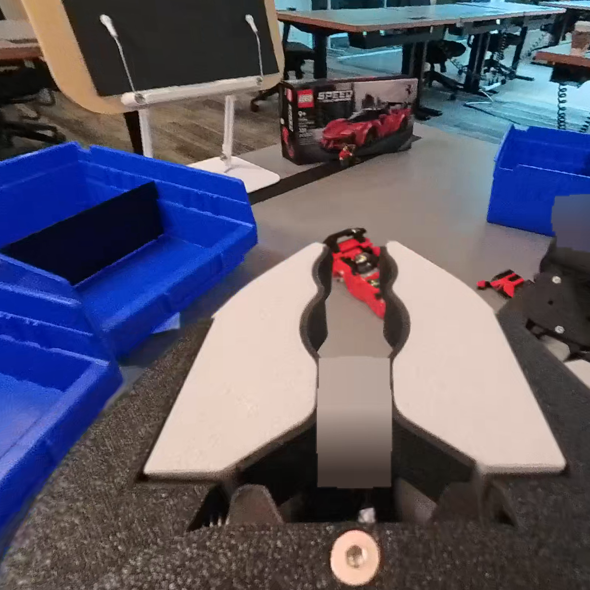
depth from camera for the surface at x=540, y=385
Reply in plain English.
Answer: 71mm, roughly.
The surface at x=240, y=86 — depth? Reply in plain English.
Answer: Maybe 619mm.
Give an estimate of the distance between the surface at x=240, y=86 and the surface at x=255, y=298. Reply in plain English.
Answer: roughly 609mm
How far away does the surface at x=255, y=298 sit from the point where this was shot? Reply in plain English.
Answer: It's 104mm away.
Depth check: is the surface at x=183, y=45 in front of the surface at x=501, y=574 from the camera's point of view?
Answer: no
